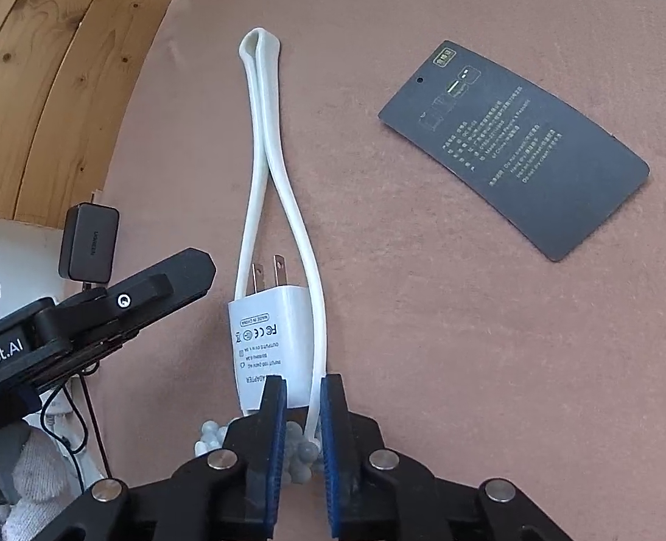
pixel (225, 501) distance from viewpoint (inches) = 2.6
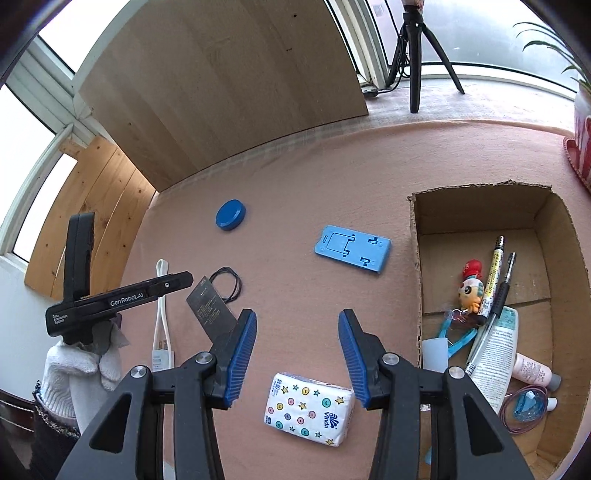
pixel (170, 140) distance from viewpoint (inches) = 15.1
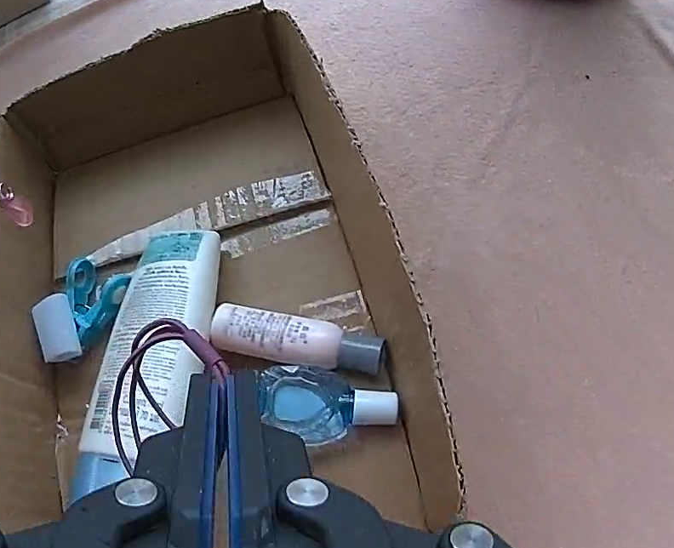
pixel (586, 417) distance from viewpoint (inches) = 7.6
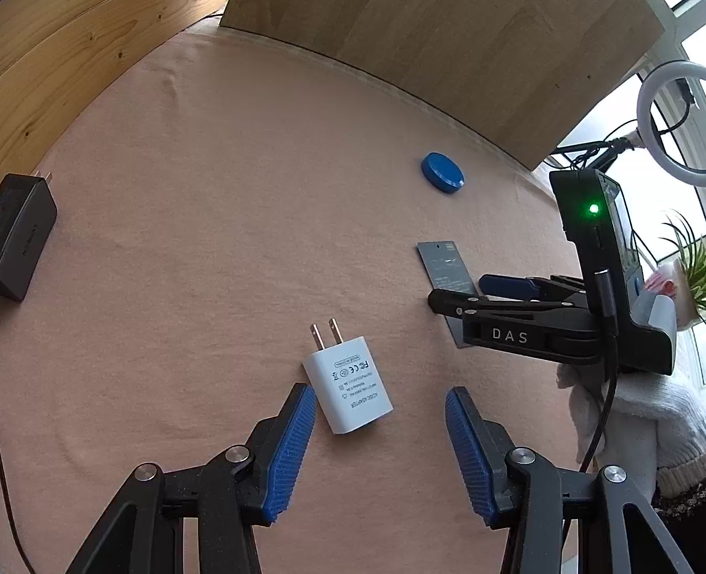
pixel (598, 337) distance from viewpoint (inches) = 5.0
